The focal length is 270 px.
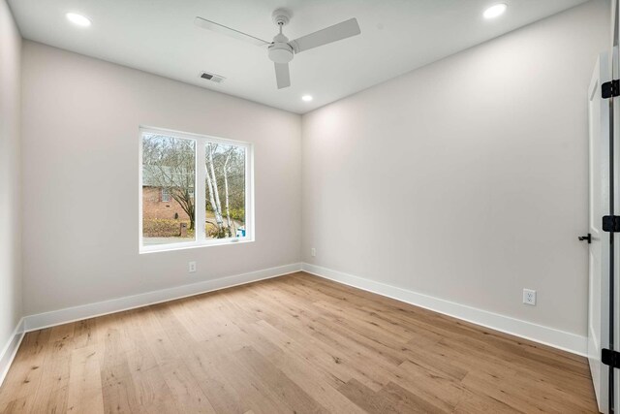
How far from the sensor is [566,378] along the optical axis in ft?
5.94

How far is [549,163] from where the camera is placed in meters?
2.22

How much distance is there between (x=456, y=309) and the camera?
2.77 metres

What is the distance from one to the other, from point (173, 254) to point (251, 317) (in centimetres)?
132

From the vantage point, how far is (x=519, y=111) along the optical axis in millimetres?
2371

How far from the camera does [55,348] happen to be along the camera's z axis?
2211 millimetres

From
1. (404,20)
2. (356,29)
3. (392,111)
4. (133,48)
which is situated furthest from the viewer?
(392,111)

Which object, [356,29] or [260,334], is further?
[260,334]

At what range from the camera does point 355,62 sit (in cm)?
294

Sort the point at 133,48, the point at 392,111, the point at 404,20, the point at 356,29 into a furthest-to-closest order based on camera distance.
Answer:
1. the point at 392,111
2. the point at 133,48
3. the point at 404,20
4. the point at 356,29

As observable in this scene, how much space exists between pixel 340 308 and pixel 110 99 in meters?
3.37

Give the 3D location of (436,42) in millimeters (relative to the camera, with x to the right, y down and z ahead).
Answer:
(1195, -1557, 2559)

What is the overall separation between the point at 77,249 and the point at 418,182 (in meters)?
3.66

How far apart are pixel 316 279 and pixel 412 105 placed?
2.72m

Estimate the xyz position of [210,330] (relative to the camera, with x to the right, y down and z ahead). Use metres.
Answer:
(-0.93, 1.15, 2.54)

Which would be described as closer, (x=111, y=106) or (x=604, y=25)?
(x=604, y=25)

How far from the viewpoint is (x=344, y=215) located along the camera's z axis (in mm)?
3949

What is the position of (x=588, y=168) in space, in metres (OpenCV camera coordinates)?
(2.12, -0.30, 2.06)

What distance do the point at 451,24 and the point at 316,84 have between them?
1628 millimetres

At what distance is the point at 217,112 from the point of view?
12.1 ft

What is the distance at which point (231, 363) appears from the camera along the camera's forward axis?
6.63 ft

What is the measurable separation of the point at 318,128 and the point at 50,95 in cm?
316

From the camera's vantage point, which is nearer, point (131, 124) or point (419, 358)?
point (419, 358)
